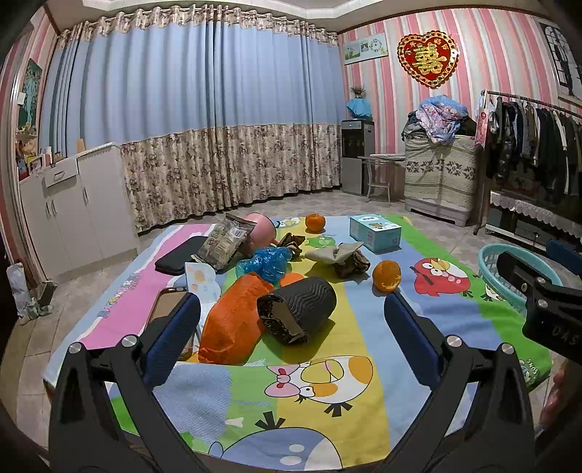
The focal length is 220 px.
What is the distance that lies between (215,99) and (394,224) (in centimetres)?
229.6

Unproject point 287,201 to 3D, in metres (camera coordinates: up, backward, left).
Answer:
(0.374, -2.741, 0.051)

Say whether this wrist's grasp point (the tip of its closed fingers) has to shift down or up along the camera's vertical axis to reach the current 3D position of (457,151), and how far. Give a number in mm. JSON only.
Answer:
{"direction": "up", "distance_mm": 753}

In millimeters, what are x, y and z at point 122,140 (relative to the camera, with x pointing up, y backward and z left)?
(872, -1566, 1611)

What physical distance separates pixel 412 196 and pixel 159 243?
7.397 ft

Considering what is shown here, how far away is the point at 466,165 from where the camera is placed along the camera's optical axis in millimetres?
1475

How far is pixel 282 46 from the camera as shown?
83.32 inches

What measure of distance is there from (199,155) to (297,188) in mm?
1331

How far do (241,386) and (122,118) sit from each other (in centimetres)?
238.4

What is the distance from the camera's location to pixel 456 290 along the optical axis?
0.277 m

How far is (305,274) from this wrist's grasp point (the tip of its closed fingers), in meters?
0.240

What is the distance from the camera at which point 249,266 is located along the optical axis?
334 millimetres

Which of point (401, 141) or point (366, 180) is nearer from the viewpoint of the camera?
point (401, 141)

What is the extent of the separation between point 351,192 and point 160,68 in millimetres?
2803

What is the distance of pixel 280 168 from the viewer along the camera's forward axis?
106.00 inches

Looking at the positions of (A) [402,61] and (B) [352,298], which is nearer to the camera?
(B) [352,298]

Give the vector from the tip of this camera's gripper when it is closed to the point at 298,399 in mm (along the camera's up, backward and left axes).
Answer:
(-109, -23, -6)

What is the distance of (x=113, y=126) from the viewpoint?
1433 millimetres

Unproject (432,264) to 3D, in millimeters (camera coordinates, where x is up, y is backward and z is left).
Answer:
(-61, -355, -261)

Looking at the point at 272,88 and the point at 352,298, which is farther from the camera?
the point at 272,88

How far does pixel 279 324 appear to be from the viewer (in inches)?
9.64

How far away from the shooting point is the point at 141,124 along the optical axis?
1.629 m

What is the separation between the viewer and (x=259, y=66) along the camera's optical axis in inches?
82.39

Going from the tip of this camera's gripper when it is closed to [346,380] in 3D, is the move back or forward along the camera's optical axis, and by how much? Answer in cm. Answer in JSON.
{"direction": "forward", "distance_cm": 3.7}

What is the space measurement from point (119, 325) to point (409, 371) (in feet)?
1.215
